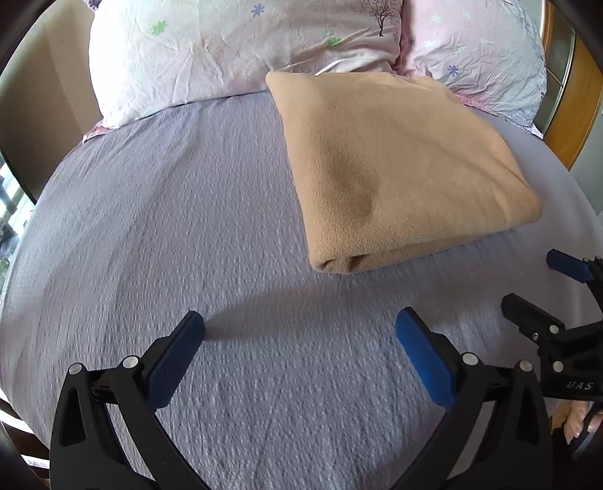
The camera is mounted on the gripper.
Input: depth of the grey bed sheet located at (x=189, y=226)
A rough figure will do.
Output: 15 centimeters.
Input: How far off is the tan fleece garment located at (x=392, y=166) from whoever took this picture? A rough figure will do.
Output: 13 centimeters.
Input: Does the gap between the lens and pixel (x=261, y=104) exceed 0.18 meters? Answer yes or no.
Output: Yes.
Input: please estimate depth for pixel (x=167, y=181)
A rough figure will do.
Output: 17 centimeters.
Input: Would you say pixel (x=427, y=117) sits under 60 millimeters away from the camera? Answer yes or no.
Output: No.
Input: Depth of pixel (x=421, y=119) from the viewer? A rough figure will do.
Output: 14 centimeters.
